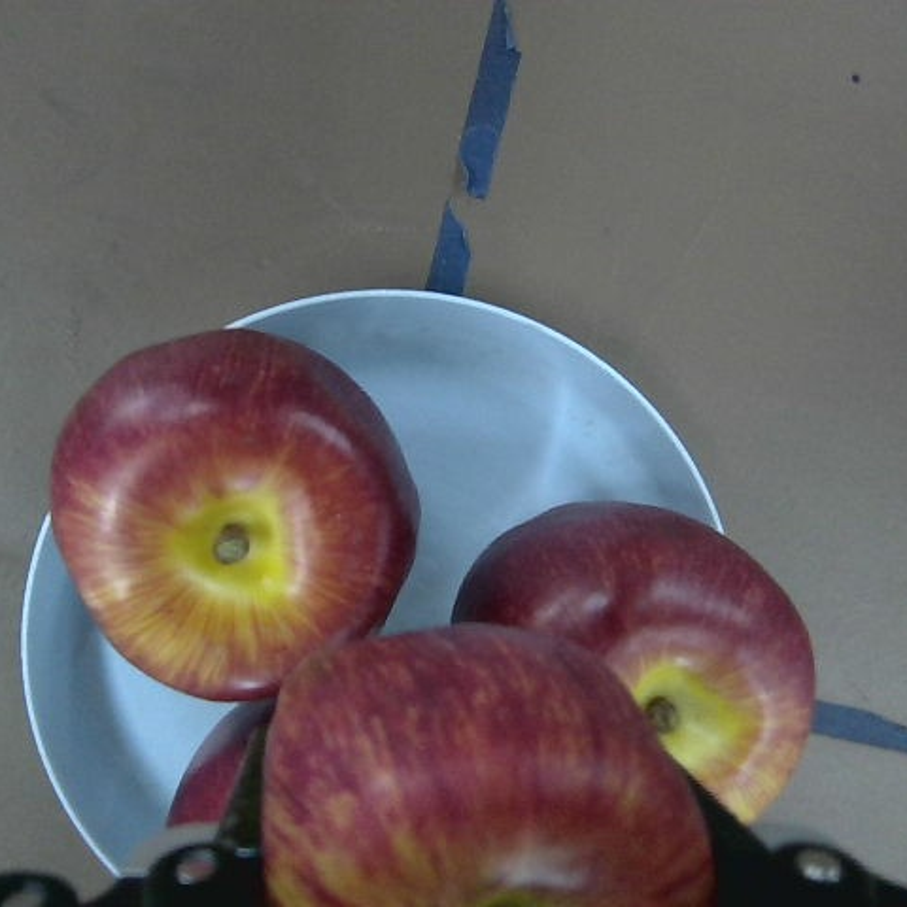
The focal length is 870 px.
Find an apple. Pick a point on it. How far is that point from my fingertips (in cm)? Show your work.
Where the fingertips would meet: pixel (456, 776), depth: about 16.0 cm
Apple: pixel (480, 766), depth: about 10.6 cm
Forward = object depth - fingertip depth = 10.6 - 16.0 = -5.4 cm
Right of the fingertips: about -0.1 cm
Down from the fingertips: about -2.1 cm
Distance = sqrt(forward^2 + right^2 + down^2) = sqrt((-5.4)^2 + (-0.1)^2 + (-2.1)^2) = 5.8 cm
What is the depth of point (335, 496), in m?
0.167
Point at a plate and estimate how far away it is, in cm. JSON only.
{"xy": [537, 386], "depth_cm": 22.8}
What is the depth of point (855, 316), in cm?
24.3
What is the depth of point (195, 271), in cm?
22.9
